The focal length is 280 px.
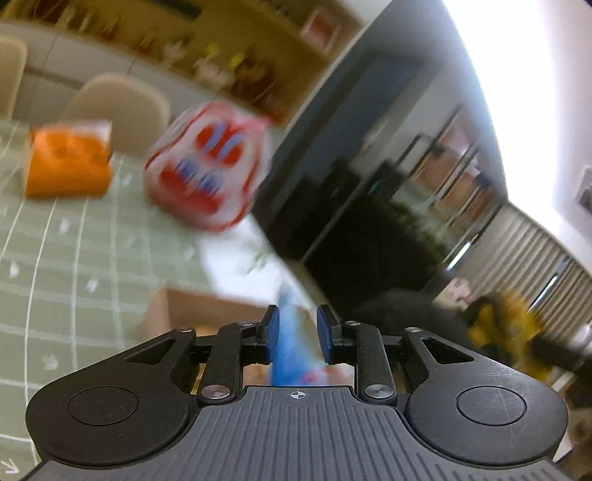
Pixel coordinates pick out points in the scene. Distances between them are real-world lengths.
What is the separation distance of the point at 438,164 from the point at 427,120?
1.993 feet

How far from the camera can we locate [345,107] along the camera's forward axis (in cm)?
274.0

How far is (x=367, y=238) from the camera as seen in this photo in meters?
2.190

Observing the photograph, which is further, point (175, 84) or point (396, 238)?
point (396, 238)

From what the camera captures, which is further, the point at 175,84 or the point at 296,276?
the point at 296,276

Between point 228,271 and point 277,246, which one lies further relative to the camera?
point 277,246

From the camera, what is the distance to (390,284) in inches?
77.95

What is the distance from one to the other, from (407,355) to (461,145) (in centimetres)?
333.3

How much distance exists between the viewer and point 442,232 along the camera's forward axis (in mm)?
2030

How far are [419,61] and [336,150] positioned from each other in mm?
1305

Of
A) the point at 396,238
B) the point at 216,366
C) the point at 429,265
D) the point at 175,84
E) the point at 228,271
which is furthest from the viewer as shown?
the point at 396,238

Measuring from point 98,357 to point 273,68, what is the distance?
160.1 cm

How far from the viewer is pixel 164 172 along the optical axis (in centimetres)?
42.7

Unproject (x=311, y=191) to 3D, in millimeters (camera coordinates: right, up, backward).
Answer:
(132, 449, -2335)

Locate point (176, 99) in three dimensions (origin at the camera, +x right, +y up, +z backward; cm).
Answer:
(-53.0, 64.0, -102.6)

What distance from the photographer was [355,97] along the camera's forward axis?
2660mm

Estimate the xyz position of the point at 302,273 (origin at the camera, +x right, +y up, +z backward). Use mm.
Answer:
(57, -275, -2551)

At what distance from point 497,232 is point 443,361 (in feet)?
15.934

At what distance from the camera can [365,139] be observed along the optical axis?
7.653 ft

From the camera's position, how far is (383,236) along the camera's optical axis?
2086mm

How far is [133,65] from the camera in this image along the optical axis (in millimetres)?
828

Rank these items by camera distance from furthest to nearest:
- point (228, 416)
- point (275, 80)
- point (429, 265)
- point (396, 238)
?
point (396, 238) → point (429, 265) → point (275, 80) → point (228, 416)

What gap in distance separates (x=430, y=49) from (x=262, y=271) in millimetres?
2677
